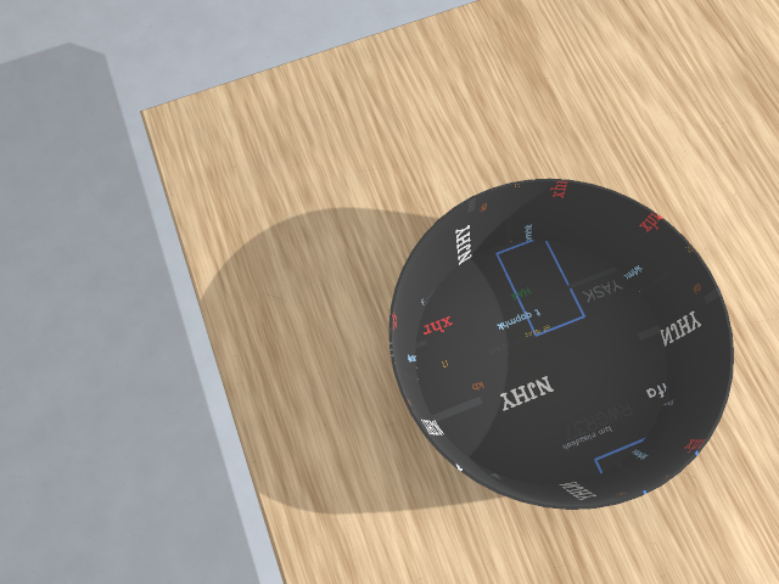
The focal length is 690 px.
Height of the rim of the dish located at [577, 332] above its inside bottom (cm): 4.5
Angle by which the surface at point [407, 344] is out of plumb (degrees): 18
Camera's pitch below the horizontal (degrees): 71
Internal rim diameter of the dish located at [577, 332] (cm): 14.6
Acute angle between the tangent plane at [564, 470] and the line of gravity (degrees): 90
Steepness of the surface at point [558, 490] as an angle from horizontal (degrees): 71
